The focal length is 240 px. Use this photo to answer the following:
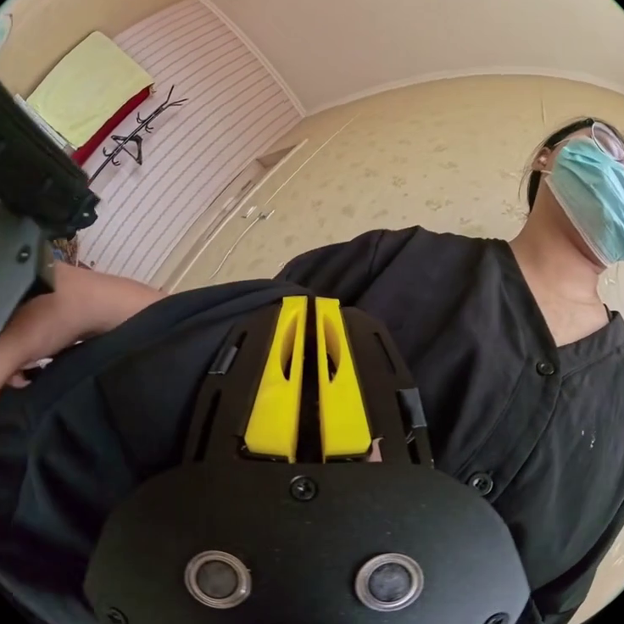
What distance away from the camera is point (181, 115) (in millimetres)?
1842

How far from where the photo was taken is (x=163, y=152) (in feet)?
6.34

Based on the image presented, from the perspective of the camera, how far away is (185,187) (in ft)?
7.43

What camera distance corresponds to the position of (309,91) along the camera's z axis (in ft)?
7.36

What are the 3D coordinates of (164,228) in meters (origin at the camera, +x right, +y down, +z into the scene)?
(-1.695, -0.937, 2.328)

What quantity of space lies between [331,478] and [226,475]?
0.03 meters

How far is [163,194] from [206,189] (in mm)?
509

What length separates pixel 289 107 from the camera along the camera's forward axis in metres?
2.48

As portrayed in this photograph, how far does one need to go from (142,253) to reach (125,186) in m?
0.79

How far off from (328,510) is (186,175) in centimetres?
303.1

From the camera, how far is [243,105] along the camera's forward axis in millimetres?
2162

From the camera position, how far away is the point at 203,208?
2502mm

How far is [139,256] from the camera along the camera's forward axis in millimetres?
2278

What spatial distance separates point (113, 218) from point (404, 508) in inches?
119.89

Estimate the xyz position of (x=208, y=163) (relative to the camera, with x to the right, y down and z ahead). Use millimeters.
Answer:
(-1208, -1700, 2285)

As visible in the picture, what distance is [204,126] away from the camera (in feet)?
6.73

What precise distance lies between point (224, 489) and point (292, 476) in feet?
0.06

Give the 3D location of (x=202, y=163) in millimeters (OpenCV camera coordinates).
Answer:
(-1267, -1685, 2248)
